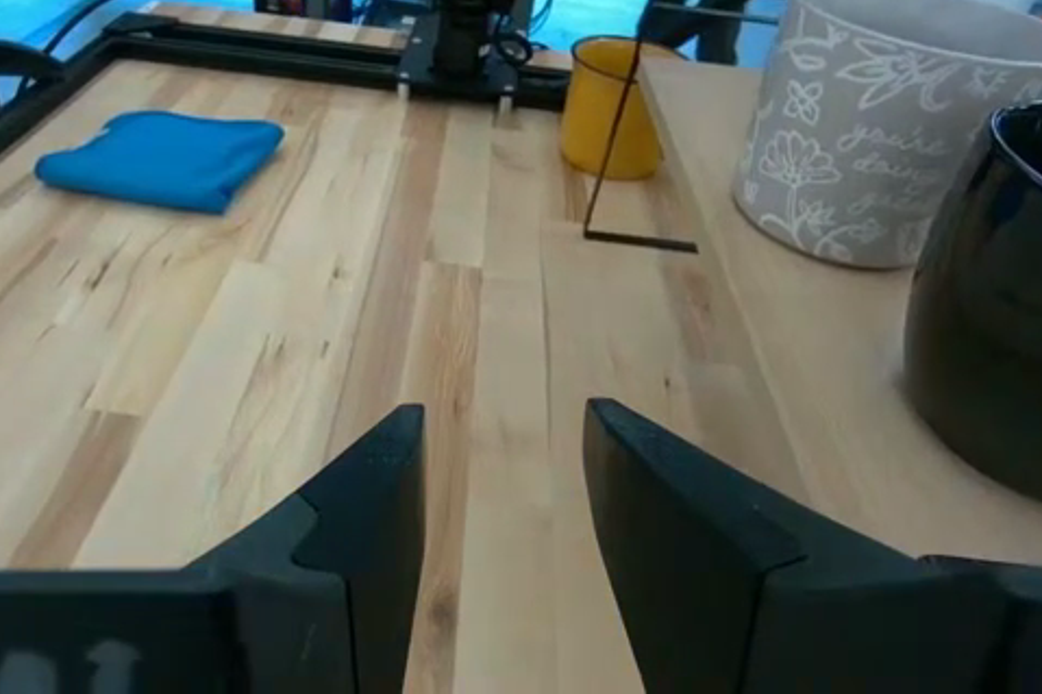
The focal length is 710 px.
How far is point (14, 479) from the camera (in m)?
0.345
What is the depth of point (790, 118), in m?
0.284
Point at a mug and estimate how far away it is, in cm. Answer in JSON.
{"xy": [901, 59], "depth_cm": 24.5}
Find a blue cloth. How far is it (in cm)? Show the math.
Location: (166, 159)
Edge pixels: (63, 150), (260, 169)
Size in pixels = √((260 - 63)² + (169 - 150)²) = 198 px
Real size ≈ 15.4 cm
Depth = focal length × real size / size in pixels = 710 × 15.4 / 198 = 55.2 cm
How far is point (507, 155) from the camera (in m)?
0.662
